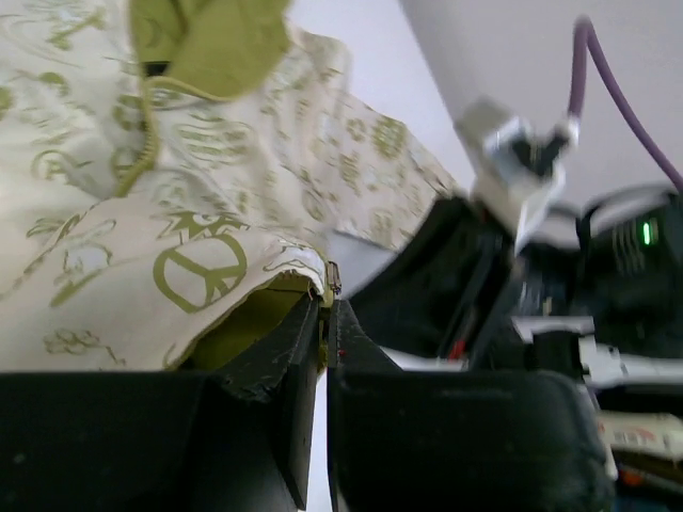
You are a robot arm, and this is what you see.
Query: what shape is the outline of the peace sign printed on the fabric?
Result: a circle
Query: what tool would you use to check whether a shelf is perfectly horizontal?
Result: a spirit level
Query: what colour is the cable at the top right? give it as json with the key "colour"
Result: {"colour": "purple"}
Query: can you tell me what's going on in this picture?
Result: a black gripper is pinching the edge of a white garment with green printed designs on a pale surface, with another piece of robotic equipment blurred on the right.
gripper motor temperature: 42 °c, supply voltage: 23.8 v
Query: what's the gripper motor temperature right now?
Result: the gripper motor temperature is 42 °c.
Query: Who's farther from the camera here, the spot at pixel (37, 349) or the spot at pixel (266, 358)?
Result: The spot at pixel (37, 349), by depth.
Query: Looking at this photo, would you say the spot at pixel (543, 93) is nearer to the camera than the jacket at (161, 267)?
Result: no
